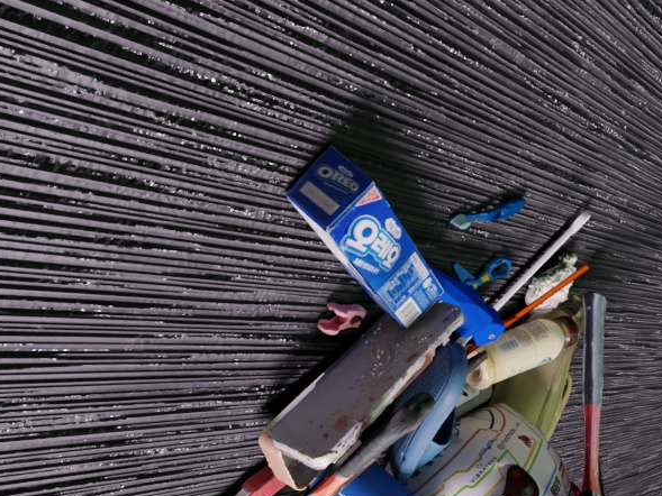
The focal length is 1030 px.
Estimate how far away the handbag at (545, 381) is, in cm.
142.3
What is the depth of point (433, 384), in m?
1.096
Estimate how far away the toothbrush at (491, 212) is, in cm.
106.4
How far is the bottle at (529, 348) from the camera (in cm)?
127.3
